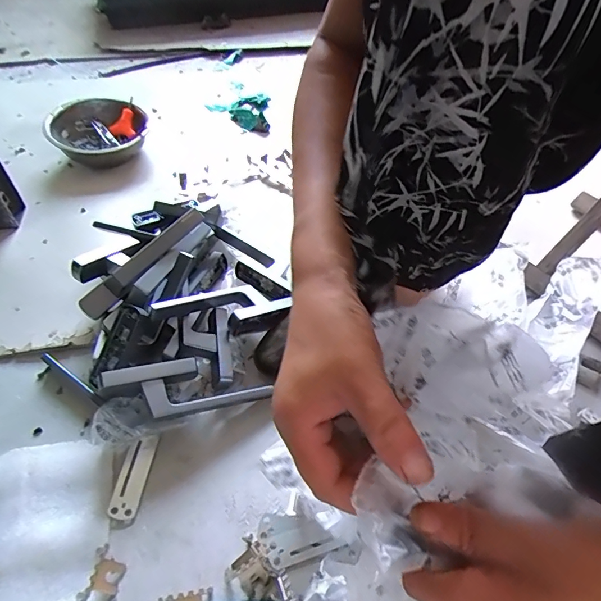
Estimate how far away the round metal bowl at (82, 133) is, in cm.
81.2
